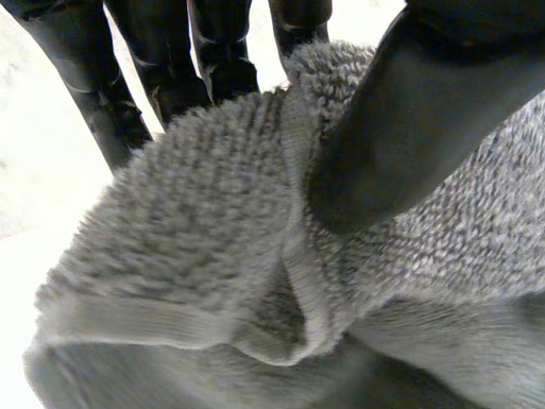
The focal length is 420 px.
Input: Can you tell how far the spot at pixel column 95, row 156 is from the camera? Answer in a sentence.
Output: The distance between the lens and the spot at pixel column 95, row 156 is 597 millimetres.
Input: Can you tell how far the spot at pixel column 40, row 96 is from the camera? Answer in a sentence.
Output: The distance between the lens and the spot at pixel column 40, row 96 is 549 millimetres.
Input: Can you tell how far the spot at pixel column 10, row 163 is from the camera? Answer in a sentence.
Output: The distance between the lens and the spot at pixel column 10, row 163 is 545 millimetres.
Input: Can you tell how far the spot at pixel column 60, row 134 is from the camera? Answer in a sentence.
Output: The distance between the lens and the spot at pixel column 60, row 134 is 569 millimetres.
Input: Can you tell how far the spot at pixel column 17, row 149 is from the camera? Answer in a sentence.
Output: The distance between the lens and the spot at pixel column 17, row 149 is 547 millimetres.
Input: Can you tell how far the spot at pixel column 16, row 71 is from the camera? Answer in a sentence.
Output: The distance between the lens and the spot at pixel column 16, row 71 is 532 millimetres.
